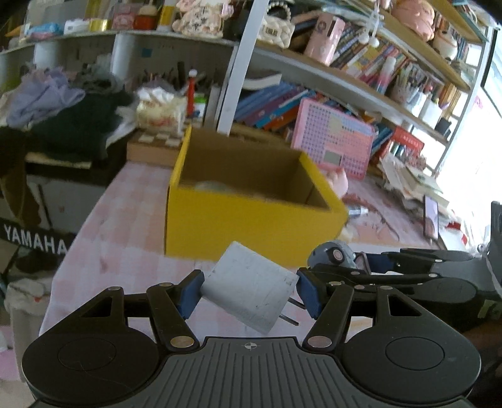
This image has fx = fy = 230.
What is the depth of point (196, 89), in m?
0.73
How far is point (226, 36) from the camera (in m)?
0.55
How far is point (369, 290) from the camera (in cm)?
9.4
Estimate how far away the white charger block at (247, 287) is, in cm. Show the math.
Physical size ≈ 3.9 cm
Endpoints: (232, 315), (265, 257)
Apparent size = √((265 - 232)² + (315 - 257)²) = 67 px
Depth = focal length · physical size / apparent size = 230 · 3.9 / 67 = 13.4 cm
